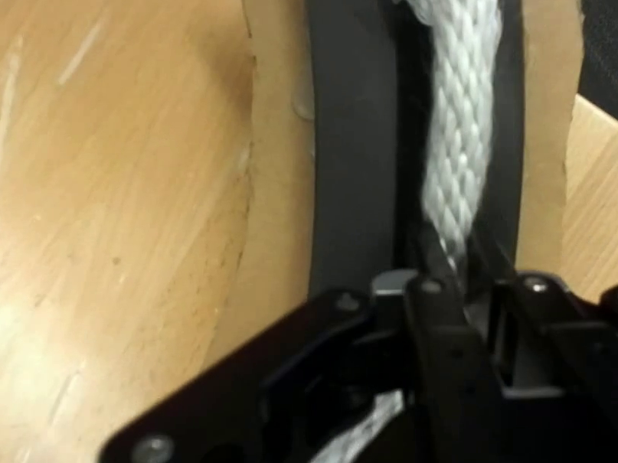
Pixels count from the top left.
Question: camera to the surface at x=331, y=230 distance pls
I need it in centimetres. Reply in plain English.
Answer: Estimated at 17.7 centimeters.

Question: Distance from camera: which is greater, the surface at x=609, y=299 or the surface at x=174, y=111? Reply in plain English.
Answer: The surface at x=174, y=111 is further away.

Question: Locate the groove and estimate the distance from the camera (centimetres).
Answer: x=411, y=139, 17.0 centimeters

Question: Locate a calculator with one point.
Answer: I can't find the calculator in this picture.

